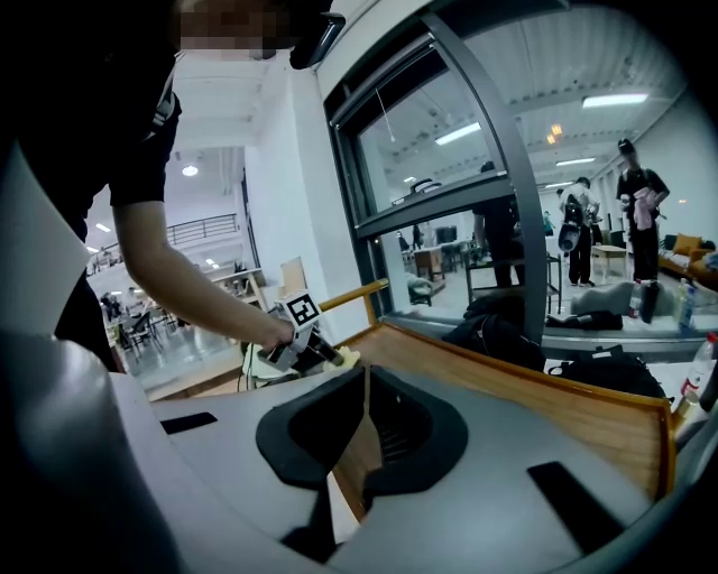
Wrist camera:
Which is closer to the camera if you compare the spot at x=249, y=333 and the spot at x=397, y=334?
Should be the spot at x=249, y=333.

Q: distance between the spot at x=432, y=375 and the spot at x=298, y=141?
They're about 50.6 inches apart.

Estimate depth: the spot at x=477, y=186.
About 20.0 inches.

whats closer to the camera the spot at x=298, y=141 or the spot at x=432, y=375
It looks like the spot at x=432, y=375 is nearer.

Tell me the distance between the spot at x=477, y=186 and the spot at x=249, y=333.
Somewhere around 31.4 inches.

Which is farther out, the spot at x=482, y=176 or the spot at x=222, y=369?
It would be the spot at x=222, y=369.

